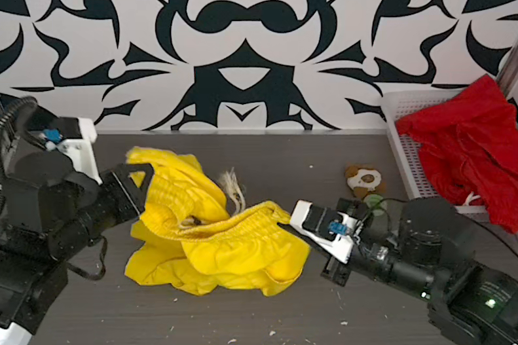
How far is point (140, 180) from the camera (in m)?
0.671
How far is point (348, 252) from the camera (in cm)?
58.1
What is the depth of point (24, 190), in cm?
47.0
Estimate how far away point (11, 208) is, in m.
0.485
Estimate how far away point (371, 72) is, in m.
1.171
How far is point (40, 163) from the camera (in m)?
0.503
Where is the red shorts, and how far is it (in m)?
(472, 144), 1.072 m
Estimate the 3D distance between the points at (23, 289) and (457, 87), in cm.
109.8
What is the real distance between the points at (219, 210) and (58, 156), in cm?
29.8
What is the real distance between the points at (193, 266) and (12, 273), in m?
0.326
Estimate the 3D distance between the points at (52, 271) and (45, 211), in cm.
6.0
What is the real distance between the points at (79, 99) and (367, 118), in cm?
71.7
